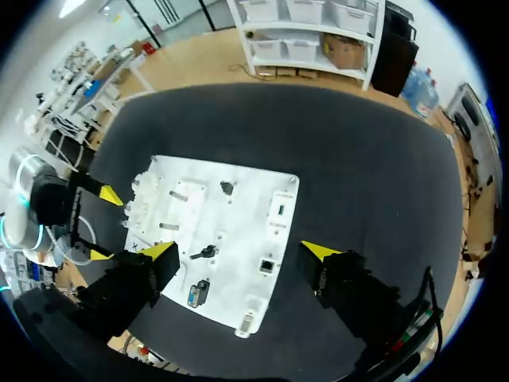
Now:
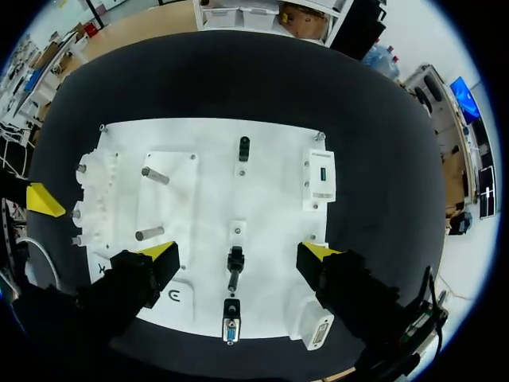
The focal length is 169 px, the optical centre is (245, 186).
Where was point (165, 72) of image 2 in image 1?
[197, 121]
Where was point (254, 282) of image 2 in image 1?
[223, 275]
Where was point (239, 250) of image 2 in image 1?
[212, 247]
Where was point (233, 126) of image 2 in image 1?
[231, 170]
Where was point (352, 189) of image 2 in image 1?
[319, 225]
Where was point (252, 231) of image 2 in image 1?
[229, 240]
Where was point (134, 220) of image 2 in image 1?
[163, 219]
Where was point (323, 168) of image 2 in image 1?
[282, 205]
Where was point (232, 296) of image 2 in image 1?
[206, 279]
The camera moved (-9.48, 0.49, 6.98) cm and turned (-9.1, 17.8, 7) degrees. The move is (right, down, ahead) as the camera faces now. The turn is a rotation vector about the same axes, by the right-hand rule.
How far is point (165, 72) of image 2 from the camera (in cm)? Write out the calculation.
Match in image 1: (197, 121)
Lens distortion: too large to triangulate
Depth ≈ 18.9 cm
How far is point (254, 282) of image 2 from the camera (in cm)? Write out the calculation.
Match in image 1: (223, 275)
Lens distortion: too large to triangulate
Depth ≈ 15.0 cm
